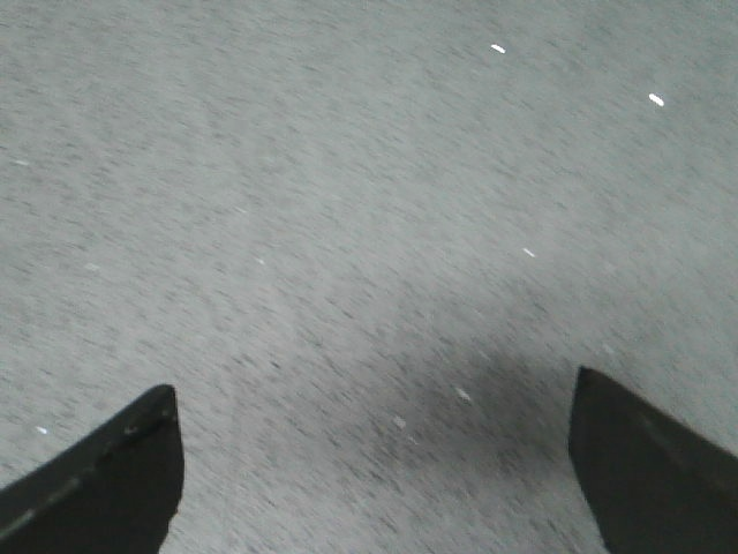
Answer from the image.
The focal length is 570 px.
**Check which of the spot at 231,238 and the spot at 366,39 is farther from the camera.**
spot at 366,39

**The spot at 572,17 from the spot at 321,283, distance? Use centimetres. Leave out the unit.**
27.6

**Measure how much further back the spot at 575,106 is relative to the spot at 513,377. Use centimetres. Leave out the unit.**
7.2

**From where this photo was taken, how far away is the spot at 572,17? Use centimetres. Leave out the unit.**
42.3

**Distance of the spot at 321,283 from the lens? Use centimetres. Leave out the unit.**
34.2

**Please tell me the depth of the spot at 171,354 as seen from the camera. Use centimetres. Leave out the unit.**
32.5

